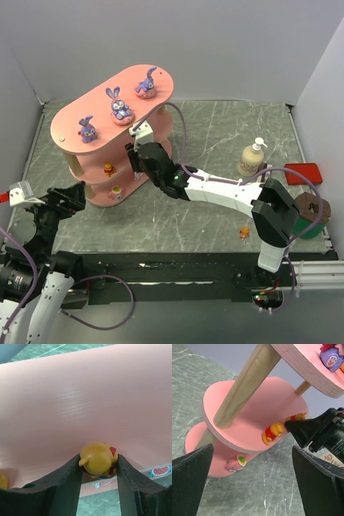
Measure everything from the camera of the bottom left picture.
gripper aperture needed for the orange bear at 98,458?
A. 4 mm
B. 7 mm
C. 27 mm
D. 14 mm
C

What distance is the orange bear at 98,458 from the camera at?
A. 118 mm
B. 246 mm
A

